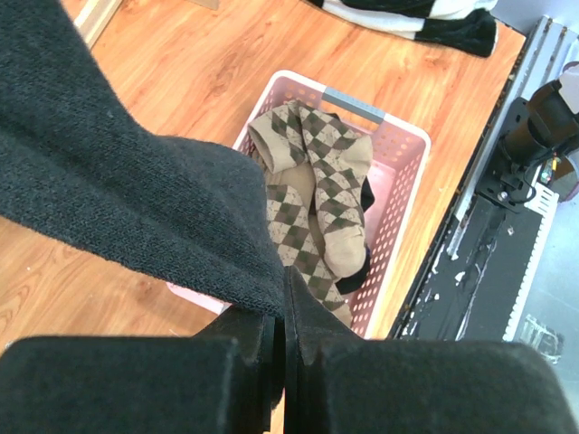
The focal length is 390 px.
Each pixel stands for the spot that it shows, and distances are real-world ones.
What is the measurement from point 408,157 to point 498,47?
0.34 m

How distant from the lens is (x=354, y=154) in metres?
0.47

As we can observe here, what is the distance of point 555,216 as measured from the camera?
0.57 m

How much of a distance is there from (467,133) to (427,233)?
18.5 cm

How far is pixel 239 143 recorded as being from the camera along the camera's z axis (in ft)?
1.43

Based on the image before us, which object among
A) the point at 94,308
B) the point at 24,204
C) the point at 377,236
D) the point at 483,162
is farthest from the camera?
the point at 483,162

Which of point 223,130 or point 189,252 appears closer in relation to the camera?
point 189,252

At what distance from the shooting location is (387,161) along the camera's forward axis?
1.753 feet

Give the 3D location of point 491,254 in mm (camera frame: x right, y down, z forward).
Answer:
(273, 51, 529)

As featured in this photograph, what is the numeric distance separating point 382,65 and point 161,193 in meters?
0.60

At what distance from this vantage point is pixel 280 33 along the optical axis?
606 mm

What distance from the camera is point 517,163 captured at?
56.9 cm

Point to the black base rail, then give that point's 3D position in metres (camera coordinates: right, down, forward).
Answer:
(491,262), at (0.272, 0.062, 0.525)

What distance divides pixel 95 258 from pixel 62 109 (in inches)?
16.24

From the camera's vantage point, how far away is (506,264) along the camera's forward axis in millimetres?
527

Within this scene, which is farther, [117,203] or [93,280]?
[93,280]

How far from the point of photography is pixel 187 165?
0.334 feet

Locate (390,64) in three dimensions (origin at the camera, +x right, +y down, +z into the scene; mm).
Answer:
(159, -240, 619)
